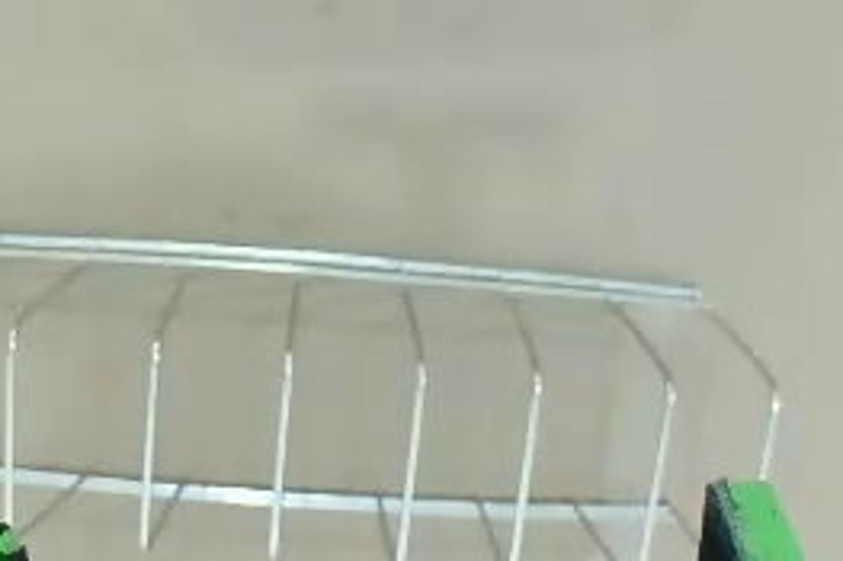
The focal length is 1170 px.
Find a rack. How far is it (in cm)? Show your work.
Pixel: (405, 389)
Opposite edges: (268, 557), (295, 247)
Apparent span = √((295 - 268)² + (557 - 247)²) = 311 px
Real span ≈ 11.8 cm
Distance = focal length × real span / apparent span = 1170 × 11.8 / 311 = 44.4 cm
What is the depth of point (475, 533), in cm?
43.5
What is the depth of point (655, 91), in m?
0.41
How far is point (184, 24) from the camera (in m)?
0.41
